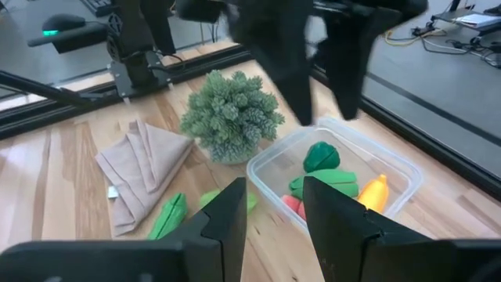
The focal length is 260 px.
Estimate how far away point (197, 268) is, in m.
0.04
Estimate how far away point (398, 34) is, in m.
2.88
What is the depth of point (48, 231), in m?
0.36
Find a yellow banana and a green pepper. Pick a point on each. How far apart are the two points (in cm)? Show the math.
Yellow banana: at (374, 193), depth ~ 32.8 cm
Green pepper: at (321, 157), depth ~ 37.8 cm
Offset in the image plane ~ 7.1 cm
Depth offset = 37.8 - 32.8 = 5.0 cm
Distance = sqrt(offset in the image plane**2 + depth offset**2) = sqrt(7.1**2 + 5.0**2) = 8.7 cm
